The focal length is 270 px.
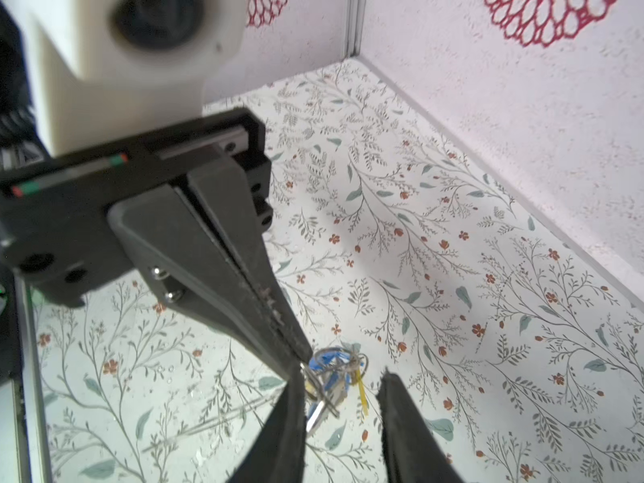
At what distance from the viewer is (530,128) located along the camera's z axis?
0.434m

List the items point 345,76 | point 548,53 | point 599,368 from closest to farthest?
point 599,368
point 548,53
point 345,76

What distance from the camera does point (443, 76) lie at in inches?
20.90

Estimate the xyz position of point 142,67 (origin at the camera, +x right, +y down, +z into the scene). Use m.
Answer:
(-0.039, -0.036, 0.062)

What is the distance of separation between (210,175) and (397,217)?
0.376 m

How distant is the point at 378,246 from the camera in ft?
1.365

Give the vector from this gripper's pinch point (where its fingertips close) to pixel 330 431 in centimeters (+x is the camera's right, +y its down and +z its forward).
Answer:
(0.3, 15.0, 21.1)

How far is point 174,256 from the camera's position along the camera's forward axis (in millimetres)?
93

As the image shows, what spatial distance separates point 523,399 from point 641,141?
1.175ft

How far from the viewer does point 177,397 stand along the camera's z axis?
325mm

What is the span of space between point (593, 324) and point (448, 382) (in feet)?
0.775

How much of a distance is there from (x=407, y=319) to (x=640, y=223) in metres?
0.376

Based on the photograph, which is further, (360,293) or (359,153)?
(359,153)

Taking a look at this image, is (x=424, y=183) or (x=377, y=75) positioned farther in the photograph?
(x=377, y=75)

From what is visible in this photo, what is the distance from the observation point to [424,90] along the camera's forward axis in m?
0.584

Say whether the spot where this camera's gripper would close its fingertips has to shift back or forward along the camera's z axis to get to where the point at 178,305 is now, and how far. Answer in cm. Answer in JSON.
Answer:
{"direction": "forward", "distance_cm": 3.3}

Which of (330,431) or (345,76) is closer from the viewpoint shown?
(330,431)

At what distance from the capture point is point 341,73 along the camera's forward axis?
0.640m

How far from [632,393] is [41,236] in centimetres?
55.7

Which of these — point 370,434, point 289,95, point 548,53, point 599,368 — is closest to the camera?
point 370,434

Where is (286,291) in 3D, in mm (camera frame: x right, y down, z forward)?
(-47, 64, 383)

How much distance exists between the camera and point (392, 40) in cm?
60.2

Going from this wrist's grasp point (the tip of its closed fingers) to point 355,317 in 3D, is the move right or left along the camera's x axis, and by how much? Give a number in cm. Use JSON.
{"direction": "right", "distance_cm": 3.9}

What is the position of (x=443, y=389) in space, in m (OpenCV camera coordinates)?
(0.149, 0.169, 0.321)

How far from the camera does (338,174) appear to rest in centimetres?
48.6

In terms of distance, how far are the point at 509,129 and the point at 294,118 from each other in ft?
1.356

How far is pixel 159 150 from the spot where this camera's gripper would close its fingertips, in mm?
108
